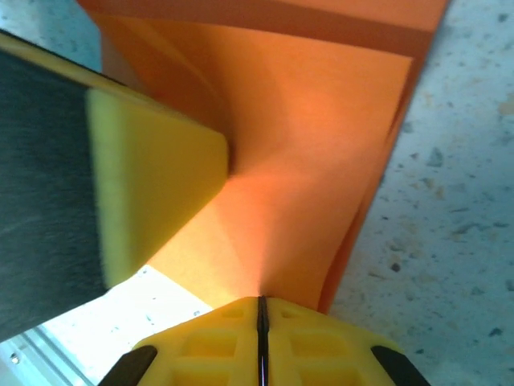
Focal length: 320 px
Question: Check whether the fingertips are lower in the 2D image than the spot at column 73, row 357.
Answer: no

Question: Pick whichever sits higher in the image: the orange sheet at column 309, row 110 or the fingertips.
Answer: the orange sheet at column 309, row 110

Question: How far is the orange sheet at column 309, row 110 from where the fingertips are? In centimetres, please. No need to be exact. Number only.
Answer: 6

